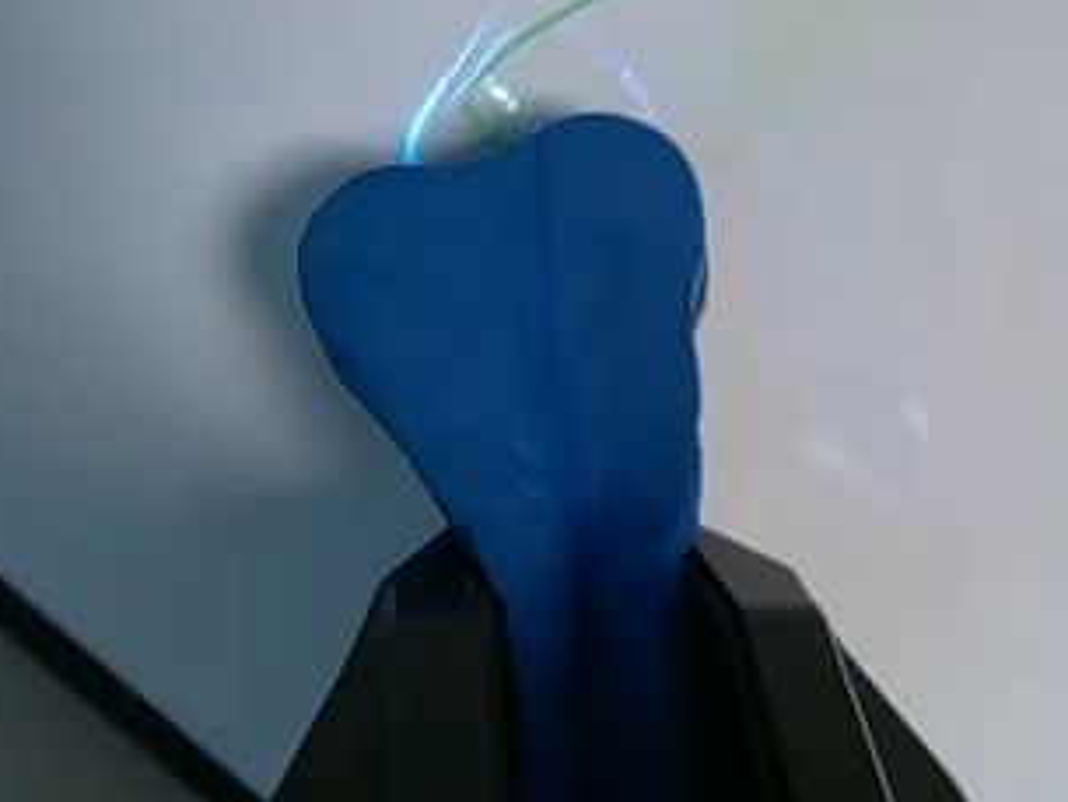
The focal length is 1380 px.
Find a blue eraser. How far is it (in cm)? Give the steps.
Pixel: (502, 302)
Endpoints: (473, 166), (688, 795)
Size in the image = √((688 - 473)² + (795 - 166)²) = 665 px
Physical size ≈ 6.0 cm
Distance = focal length × physical size / size in the image = 1380 × 6.0 / 665 = 12.5 cm
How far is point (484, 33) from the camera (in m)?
0.16
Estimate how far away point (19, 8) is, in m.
0.16
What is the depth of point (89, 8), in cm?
15.9
